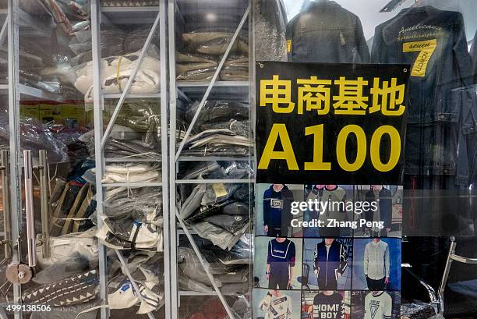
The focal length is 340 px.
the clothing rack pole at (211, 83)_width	0.02 m
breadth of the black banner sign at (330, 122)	0.65 m
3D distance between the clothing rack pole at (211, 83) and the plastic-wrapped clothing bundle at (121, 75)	0.46 m
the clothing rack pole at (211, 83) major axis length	0.85 m
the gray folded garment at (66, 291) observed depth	1.71 m
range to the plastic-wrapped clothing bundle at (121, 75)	1.73 m
